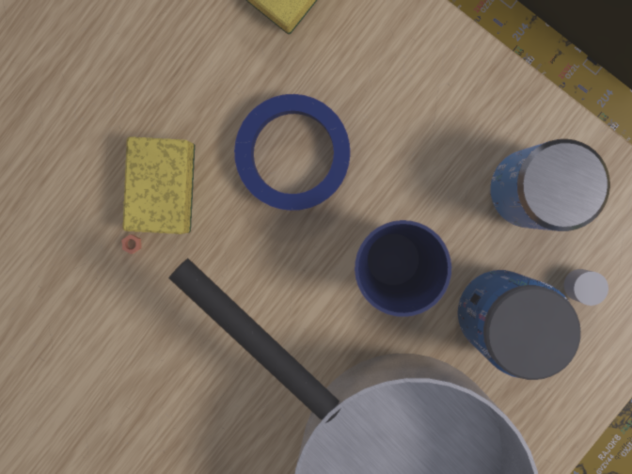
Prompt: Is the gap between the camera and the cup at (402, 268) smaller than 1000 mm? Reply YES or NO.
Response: YES

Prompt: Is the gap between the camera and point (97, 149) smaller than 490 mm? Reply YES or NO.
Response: NO

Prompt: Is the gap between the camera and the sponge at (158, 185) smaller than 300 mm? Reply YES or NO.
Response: NO

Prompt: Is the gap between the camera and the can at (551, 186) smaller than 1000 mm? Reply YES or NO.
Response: YES

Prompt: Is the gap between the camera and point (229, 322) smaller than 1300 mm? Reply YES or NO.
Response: YES

